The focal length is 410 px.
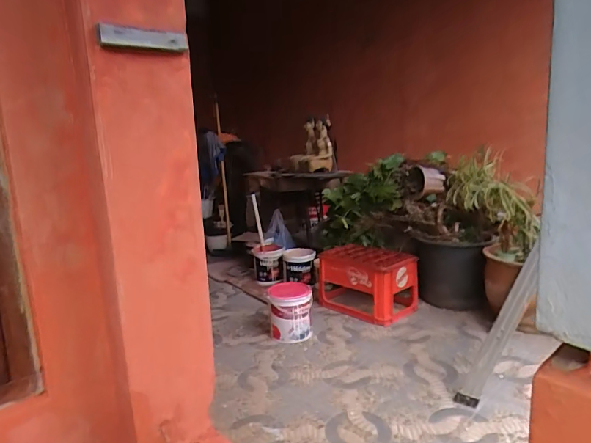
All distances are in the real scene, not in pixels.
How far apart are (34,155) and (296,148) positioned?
2156mm

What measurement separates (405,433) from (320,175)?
1385mm

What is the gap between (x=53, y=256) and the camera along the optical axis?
70.4cm

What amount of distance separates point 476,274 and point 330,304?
64.0 centimetres

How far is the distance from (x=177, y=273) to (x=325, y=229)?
1500 mm

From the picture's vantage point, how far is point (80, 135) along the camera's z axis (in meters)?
0.659

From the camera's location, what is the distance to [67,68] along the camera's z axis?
2.065ft

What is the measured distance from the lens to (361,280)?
174.5 cm

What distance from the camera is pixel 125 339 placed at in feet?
2.287

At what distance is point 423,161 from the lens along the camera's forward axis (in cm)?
215.8

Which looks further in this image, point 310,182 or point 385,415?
point 310,182

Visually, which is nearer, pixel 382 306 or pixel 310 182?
pixel 382 306

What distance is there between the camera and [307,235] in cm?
265.1

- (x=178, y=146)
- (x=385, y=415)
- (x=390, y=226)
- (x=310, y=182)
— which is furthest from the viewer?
(x=310, y=182)

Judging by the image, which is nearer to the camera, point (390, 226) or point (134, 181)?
point (134, 181)

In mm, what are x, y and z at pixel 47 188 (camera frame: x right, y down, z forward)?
(-422, -57, 700)

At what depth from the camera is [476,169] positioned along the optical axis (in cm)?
164.9

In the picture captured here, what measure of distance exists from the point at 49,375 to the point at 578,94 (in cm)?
83.4

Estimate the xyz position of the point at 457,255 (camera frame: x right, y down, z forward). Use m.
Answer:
(0.703, 0.148, 1.783)

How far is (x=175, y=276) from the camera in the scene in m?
0.731

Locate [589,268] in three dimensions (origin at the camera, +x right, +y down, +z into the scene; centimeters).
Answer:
(14.6, 2.3, 20.5)

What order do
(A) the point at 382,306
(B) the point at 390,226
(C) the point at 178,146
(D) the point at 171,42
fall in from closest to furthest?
1. (D) the point at 171,42
2. (C) the point at 178,146
3. (A) the point at 382,306
4. (B) the point at 390,226

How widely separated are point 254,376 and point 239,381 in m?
0.052
